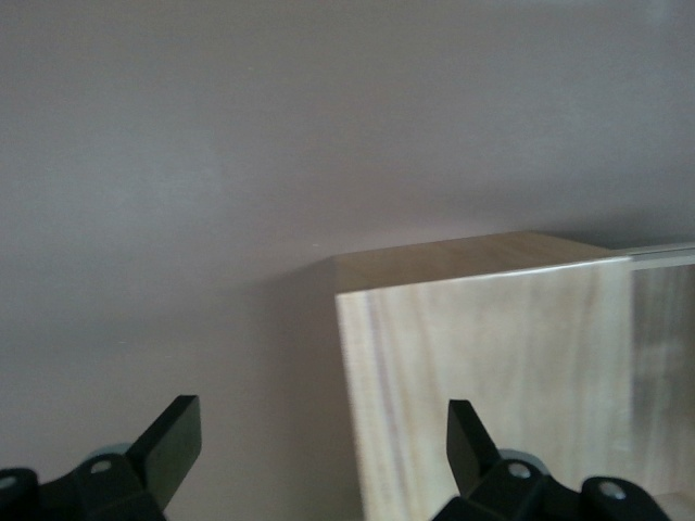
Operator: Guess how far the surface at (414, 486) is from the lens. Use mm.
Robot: ~396 millimetres
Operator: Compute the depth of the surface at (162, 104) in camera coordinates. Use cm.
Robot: ~52.8 centimetres
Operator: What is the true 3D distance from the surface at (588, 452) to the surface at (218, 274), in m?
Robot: ~0.469 metres
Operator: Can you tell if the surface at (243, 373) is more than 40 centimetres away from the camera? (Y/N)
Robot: Y
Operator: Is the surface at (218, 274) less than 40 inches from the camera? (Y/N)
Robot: Y
